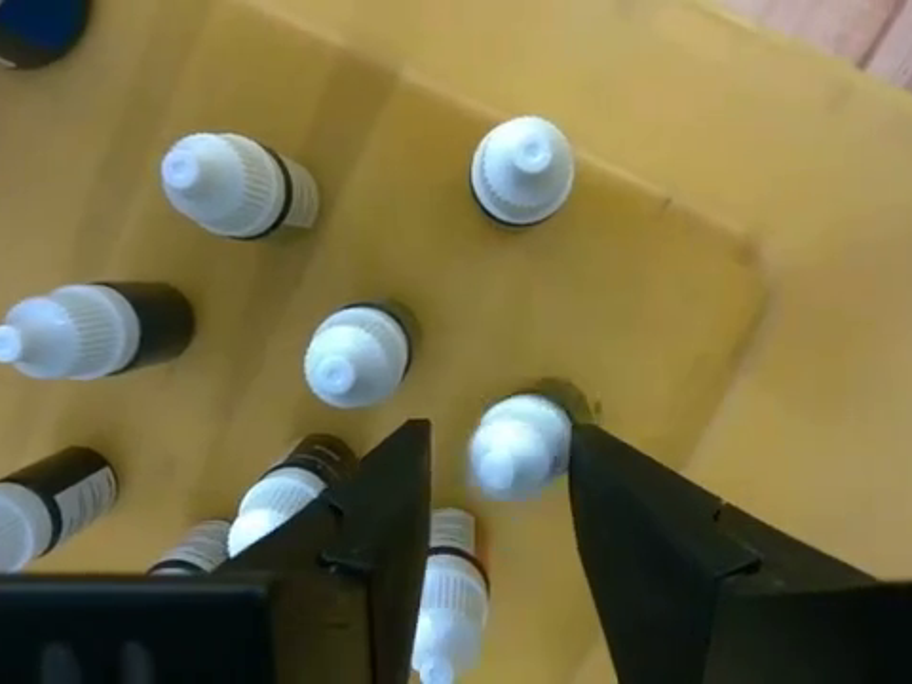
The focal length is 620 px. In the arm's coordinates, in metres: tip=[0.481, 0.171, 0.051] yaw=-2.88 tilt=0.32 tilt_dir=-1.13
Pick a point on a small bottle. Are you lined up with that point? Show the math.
Small bottle: at (94, 331)
Going straight down, the gripper lands at: (511, 454)
Offset right in the picture ≈ -0.074 m
Offset up in the picture ≈ 0.022 m
Picture right, in the arm's axes = (cos(yaw), sin(yaw)) = (cos(-2.88), sin(-2.88)) = (-0.966, -0.259)
Picture up, in the arm's axes = (-sin(yaw), cos(yaw)) = (0.259, -0.966)
Move = offset right × picture right + offset up × picture up = -0.074 × (-0.966, -0.259) + 0.022 × (0.259, -0.966) = (0.077, -0.002) m
Target = tip + move = (0.481, 0.171) + (0.077, -0.002) = (0.558, 0.169) m
Length of the move = √(0.077² + (-0.002)²) = 0.077 m
Lined up (within 0.02 m)? 0.077 ≥ 0.02, so no
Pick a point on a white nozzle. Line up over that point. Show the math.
White nozzle: at (523, 434)
Going straight down, the gripper lands at: (511, 454)
Offset right in the picture ≈ 0.003 m
Offset up in the picture ≈ 0.006 m
Picture right, in the arm's axes = (cos(yaw), sin(yaw)) = (cos(-2.88), sin(-2.88)) = (-0.966, -0.259)
Picture up, in the arm's axes = (-sin(yaw), cos(yaw)) = (0.259, -0.966)
Move = offset right × picture right + offset up × picture up = 0.003 × (-0.966, -0.259) + 0.006 × (0.259, -0.966) = (-0.001, -0.007) m
Target = tip + move = (0.481, 0.171) + (-0.001, -0.007) = (0.480, 0.164) m
Length of the move = √((-0.001)² + (-0.007)²) = 0.007 m
Already lined up (within 0.02 m)? 0.007 < 0.02, so yes
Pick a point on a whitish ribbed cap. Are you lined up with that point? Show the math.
Whitish ribbed cap: at (356, 363)
Going straight down, the gripper lands at: (511, 454)
Offset right in the picture ≈ -0.026 m
Offset up in the picture ≈ 0.016 m
Picture right, in the arm's axes = (cos(yaw), sin(yaw)) = (cos(-2.88), sin(-2.88)) = (-0.966, -0.259)
Picture up, in the arm's axes = (-sin(yaw), cos(yaw)) = (0.259, -0.966)
Move = offset right × picture right + offset up × picture up = -0.026 × (-0.966, -0.259) + 0.016 × (0.259, -0.966) = (0.029, -0.009) m
Target = tip + move = (0.481, 0.171) + (0.029, -0.009) = (0.510, 0.162) m
Length of the move = √(0.029² + (-0.009)²) = 0.030 m
Lined up (within 0.02 m)? 0.030 ≥ 0.02, so no
